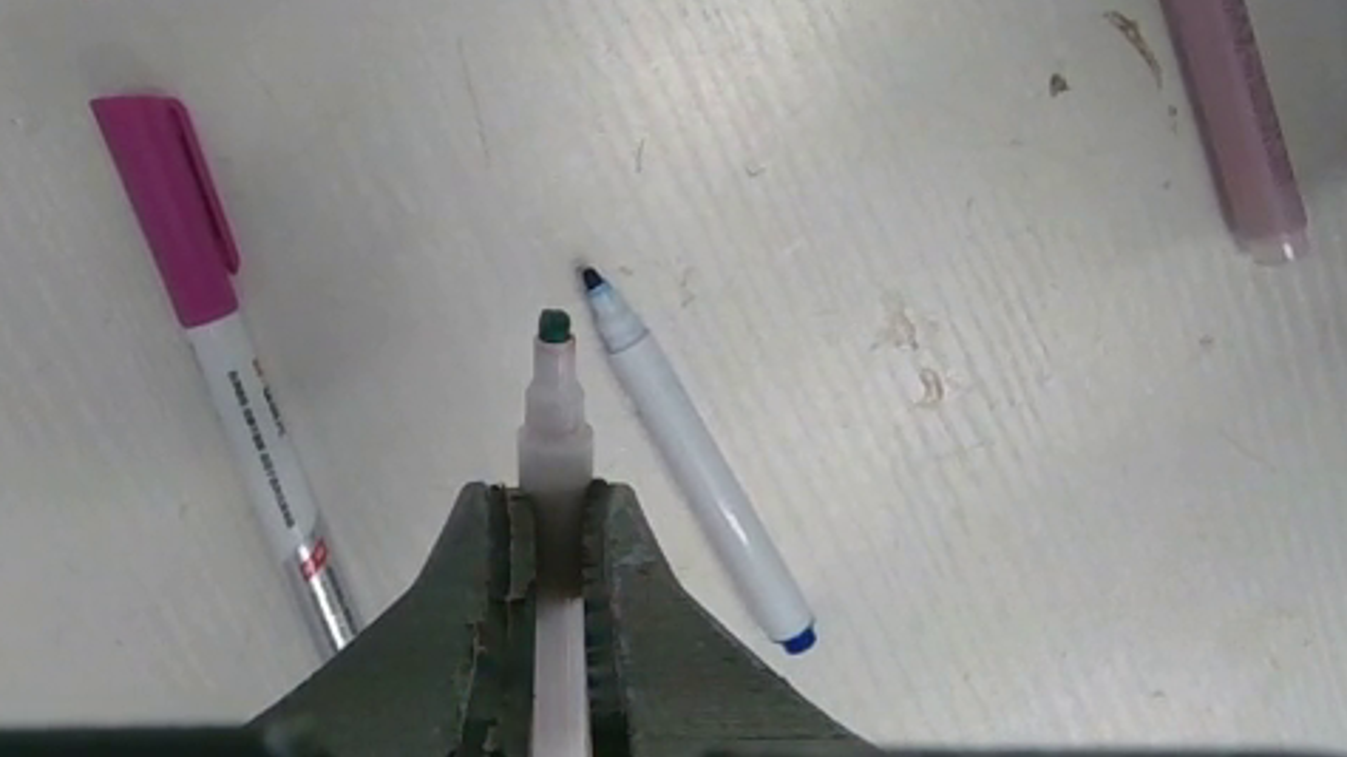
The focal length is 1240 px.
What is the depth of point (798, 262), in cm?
23.1
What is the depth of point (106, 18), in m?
0.211
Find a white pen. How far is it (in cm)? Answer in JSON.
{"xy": [667, 415], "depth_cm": 23.2}
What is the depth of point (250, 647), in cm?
24.0
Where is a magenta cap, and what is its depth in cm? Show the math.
Location: (143, 120)
Endpoints: (134, 96), (224, 314)
Size in pixels = sqrt((224 - 134)**2 + (314 - 96)**2) = 236 px
Physical size ~ 4.0 cm
Distance from the camera = focal length * physical size / size in pixels = 1240 * 4.0 / 236 = 21.0 cm
